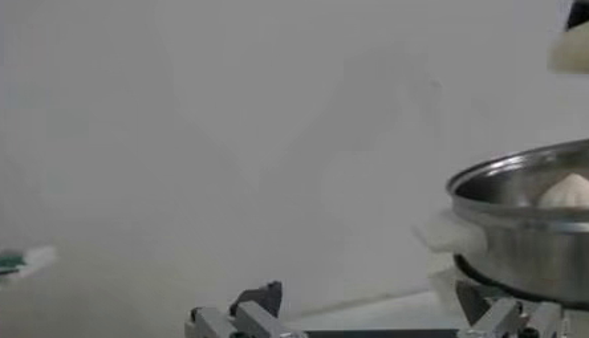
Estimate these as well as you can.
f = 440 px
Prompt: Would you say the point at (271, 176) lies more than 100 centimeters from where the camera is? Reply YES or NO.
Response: NO

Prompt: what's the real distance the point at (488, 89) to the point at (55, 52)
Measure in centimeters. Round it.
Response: 64 centimeters

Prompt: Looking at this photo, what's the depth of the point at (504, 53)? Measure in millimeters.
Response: 636 millimeters

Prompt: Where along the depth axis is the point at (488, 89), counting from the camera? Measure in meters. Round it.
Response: 0.64 meters

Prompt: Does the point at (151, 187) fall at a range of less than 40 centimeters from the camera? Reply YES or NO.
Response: NO

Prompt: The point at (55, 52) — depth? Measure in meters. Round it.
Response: 0.67 meters

